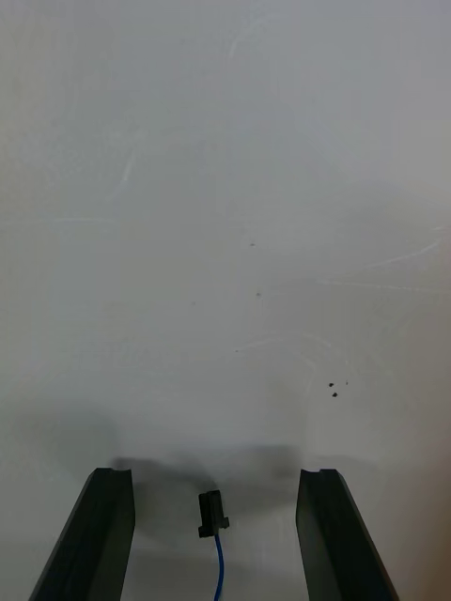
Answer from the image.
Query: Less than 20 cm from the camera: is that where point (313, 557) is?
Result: yes
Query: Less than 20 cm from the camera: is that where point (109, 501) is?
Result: yes
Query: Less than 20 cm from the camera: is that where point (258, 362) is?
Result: yes
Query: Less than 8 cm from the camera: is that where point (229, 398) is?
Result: no
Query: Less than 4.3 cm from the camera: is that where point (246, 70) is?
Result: no
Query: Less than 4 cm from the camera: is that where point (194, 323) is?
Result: no
